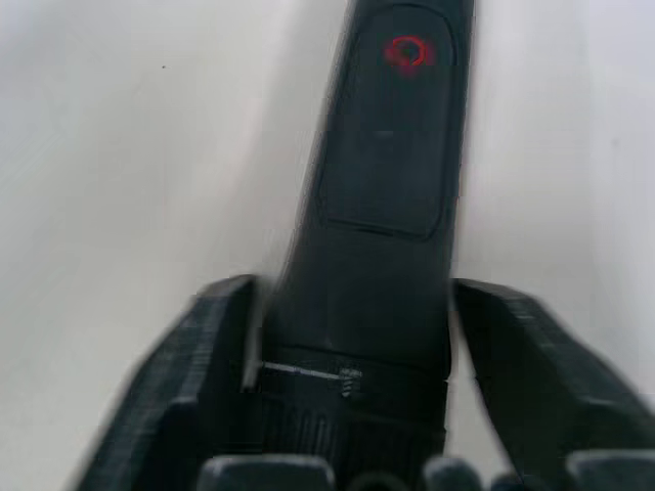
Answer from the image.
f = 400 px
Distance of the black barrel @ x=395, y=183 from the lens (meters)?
~0.088 meters
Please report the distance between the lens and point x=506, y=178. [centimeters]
~10.7 centimeters
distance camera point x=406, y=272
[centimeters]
~8.3 centimeters
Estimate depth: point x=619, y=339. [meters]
~0.095 meters
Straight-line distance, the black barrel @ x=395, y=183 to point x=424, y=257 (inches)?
~0.7 inches
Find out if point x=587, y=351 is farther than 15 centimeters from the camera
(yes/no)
no
